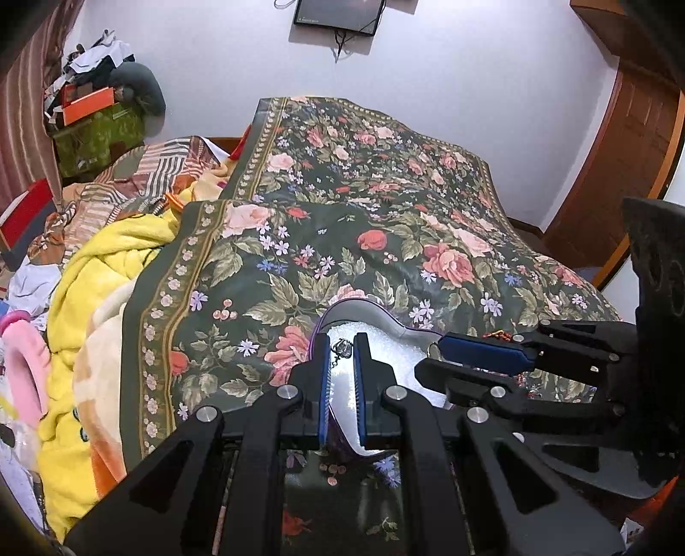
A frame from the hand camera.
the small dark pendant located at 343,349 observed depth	0.161 metres
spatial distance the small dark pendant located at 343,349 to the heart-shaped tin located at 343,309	0.026 metres
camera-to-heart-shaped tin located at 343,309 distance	0.169 metres
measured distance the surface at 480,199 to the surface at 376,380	0.761 metres
